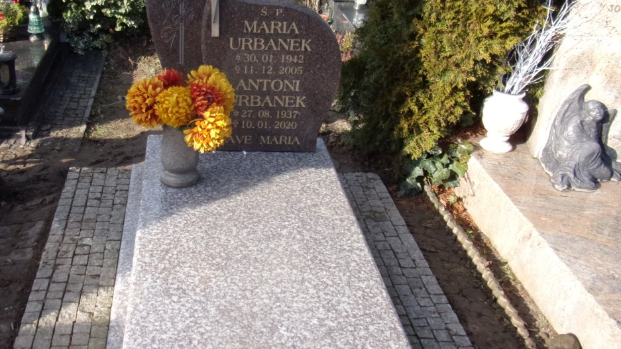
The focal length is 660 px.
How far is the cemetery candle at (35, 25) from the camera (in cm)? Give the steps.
Opposite edges: (31, 5), (38, 41)
Real size ≈ 24.7 cm
Size in the image = sqrt((38 - 31)^2 + (41 - 5)^2) = 37 px
Distance = focal length * real size / size in the image = 660 * 24.7 / 37 = 440.6 cm
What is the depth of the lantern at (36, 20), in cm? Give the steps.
Opposite edges: (32, 4), (39, 41)
Real size ≈ 24.8 cm
Size in the image = sqrt((39 - 32)^2 + (41 - 4)^2) = 38 px
Distance = focal length * real size / size in the image = 660 * 24.8 / 38 = 430.7 cm
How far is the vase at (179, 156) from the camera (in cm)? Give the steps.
Opposite edges: (178, 128), (178, 188)
Real size ≈ 21.6 cm
Size in the image = 188 - 128 = 60 px
Distance = focal length * real size / size in the image = 660 * 21.6 / 60 = 237.6 cm
